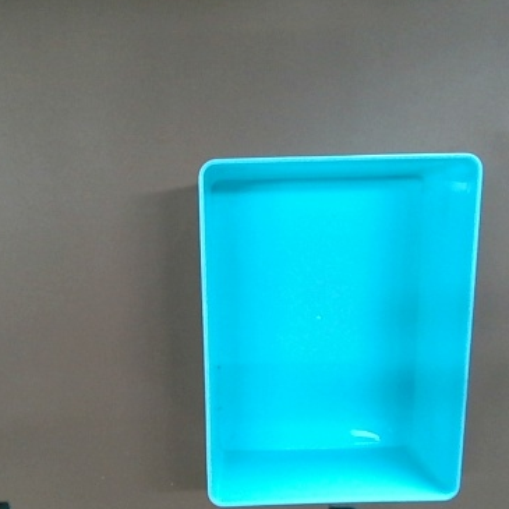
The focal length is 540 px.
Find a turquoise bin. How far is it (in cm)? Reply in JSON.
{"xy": [338, 260], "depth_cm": 56.5}
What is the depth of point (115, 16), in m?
0.525
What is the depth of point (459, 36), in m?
0.526
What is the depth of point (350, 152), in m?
0.547
